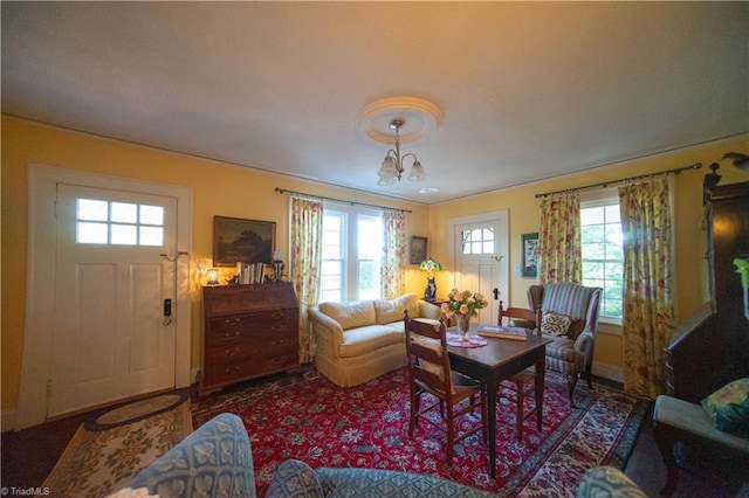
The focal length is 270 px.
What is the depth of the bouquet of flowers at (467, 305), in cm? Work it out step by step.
Endpoints: (441, 304), (487, 303)
Actual size ≈ 38.7 cm
Size in pixels = sqrt((487 - 441)^2 + (304 - 303)^2) = 46 px
Distance = focal length * actual size / size in pixels = 270 * 38.7 / 46 = 227.2 cm
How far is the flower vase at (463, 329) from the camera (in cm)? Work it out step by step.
Endpoints: (463, 314), (461, 341)
Actual size ≈ 22.8 cm
Size in pixels = sqrt((463 - 461)^2 + (341 - 314)^2) = 27 px
Distance = focal length * actual size / size in pixels = 270 * 22.8 / 27 = 228.0 cm
